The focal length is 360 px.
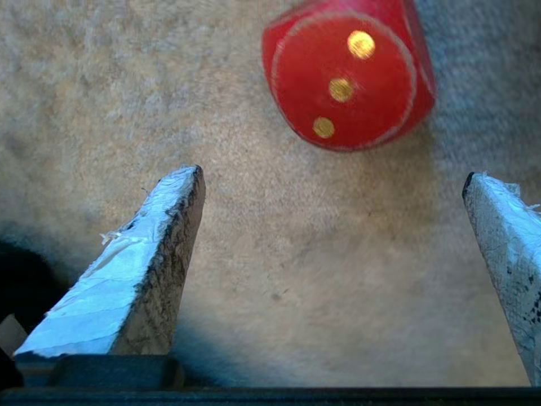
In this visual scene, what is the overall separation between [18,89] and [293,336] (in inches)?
10.36

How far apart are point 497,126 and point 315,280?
0.154 meters

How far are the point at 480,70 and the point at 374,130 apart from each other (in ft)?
0.207

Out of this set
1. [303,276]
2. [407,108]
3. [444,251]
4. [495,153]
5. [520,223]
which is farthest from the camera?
[303,276]

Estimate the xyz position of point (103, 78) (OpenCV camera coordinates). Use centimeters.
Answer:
(-9.0, -6.7, 20.5)

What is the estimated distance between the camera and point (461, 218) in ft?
0.611

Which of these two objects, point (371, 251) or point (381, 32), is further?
point (371, 251)

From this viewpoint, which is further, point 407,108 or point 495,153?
point 495,153

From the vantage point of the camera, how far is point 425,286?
22.6 centimetres

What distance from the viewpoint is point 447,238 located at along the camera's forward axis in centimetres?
19.7

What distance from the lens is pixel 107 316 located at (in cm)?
7.1

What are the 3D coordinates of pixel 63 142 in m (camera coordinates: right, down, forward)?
(-0.133, -0.039, 0.248)

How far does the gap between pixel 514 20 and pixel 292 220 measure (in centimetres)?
14.9

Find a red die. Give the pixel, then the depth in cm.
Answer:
(345, 73), 10.9 cm

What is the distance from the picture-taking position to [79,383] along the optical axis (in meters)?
0.061

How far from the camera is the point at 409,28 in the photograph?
0.102m

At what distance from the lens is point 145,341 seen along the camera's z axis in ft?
0.258

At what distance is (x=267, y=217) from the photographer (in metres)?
0.232
